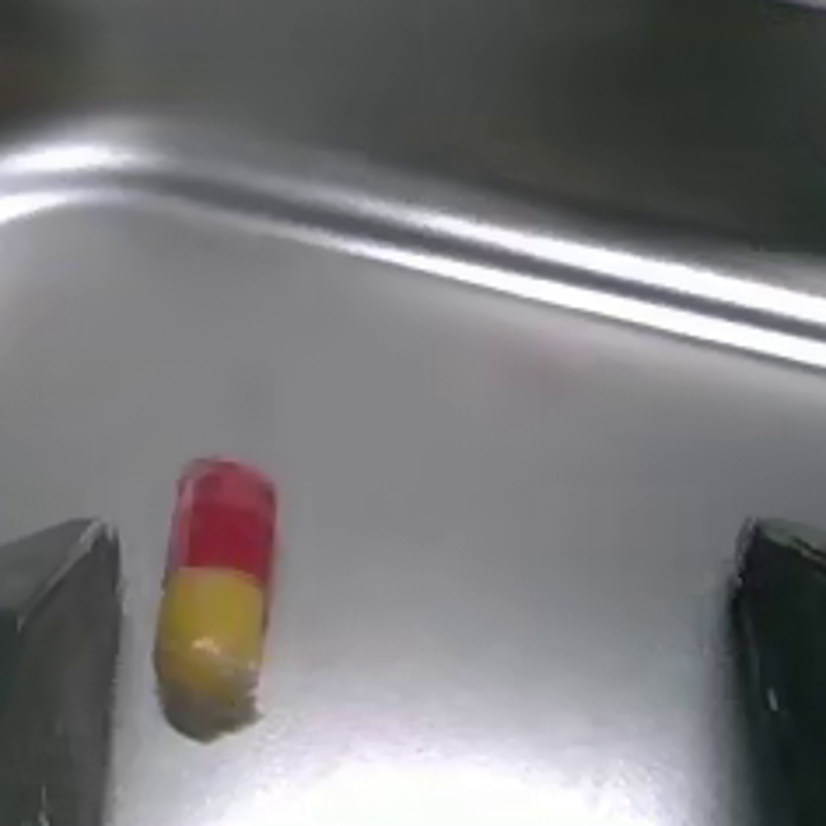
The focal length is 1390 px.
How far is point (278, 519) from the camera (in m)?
0.109
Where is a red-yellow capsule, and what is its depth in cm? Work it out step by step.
Location: (215, 607)
Opposite edges: (196, 736), (235, 462)
Size in pixels = √((235 − 196)² + (736 − 462)²) = 277 px
True size ≈ 2.1 cm
Depth = focal length × true size / size in pixels = 1390 × 2.1 / 277 = 10.5 cm
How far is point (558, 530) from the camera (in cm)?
10.8
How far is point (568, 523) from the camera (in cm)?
10.8
